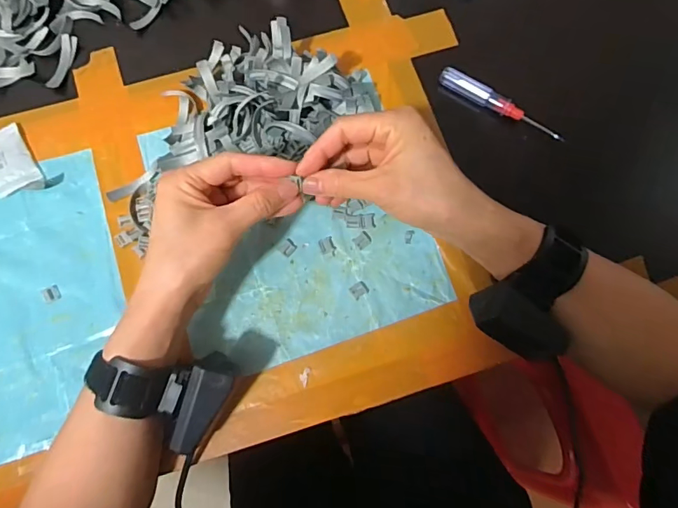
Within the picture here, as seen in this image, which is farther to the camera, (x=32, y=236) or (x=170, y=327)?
(x=32, y=236)

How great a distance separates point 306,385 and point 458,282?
5.93 inches

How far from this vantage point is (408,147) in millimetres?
307

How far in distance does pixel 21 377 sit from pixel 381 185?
1.068 feet

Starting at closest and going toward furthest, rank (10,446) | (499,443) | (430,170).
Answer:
(430,170) → (10,446) → (499,443)

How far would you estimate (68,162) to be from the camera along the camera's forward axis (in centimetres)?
42.0

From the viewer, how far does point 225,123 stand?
41.0 centimetres

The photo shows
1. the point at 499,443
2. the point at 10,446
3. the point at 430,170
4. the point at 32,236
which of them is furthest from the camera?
the point at 499,443

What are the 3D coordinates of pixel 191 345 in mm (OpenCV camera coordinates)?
(-119, 74, 377)

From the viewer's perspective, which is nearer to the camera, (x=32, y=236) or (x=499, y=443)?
(x=32, y=236)

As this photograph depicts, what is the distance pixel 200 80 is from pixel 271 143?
9.0 centimetres

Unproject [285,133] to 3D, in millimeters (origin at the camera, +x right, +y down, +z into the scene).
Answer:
(-47, -106, 410)

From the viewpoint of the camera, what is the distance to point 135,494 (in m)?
0.327

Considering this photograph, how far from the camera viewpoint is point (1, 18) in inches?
17.73

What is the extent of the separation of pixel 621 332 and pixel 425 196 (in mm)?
180

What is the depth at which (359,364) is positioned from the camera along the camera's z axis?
375 millimetres

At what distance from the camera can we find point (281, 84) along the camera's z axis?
39.4 cm

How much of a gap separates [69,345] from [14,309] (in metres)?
0.059

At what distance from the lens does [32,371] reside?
14.83 inches

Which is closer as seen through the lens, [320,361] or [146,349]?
[146,349]

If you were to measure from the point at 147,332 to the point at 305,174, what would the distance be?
0.493ft

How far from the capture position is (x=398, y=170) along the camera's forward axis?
1.014ft

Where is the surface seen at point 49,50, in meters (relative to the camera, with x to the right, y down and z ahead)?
(-0.278, -0.195, 0.446)
